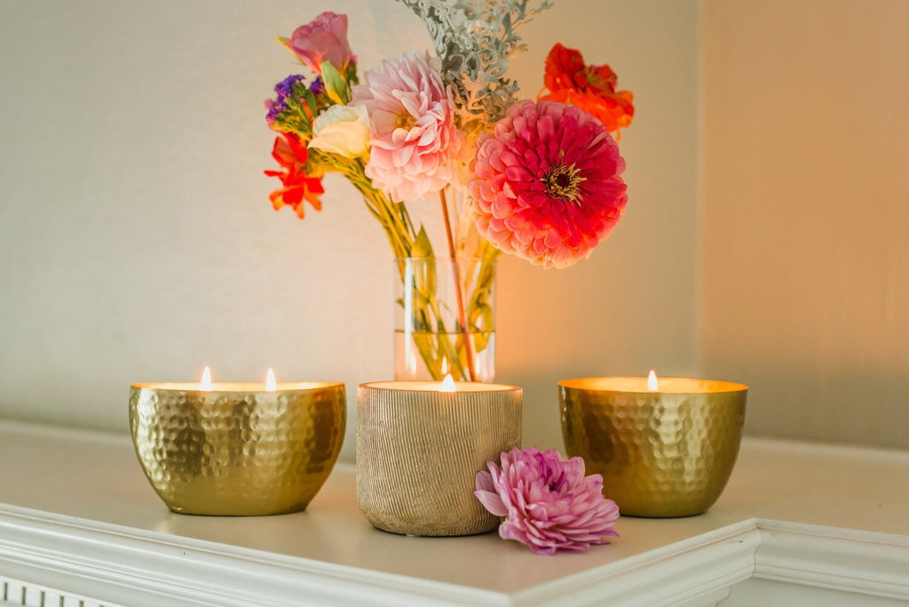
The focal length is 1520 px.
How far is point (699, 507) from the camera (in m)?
1.033
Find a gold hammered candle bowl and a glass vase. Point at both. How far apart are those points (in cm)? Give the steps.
Gold hammered candle bowl: pixel (236, 444), depth ≈ 100.0 cm
Glass vase: pixel (445, 318), depth ≈ 111.7 cm
Difference across the image ≈ 15.9 cm
Depth difference = 111.7 − 100.0 = 11.7 cm
Straight-line distance = √(difference across the image² + depth difference²) = √(15.9² + 11.7²) = 19.7 cm
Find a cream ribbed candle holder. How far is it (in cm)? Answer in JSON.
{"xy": [430, 452], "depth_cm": 95.1}
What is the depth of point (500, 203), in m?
1.001
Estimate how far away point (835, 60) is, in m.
1.481
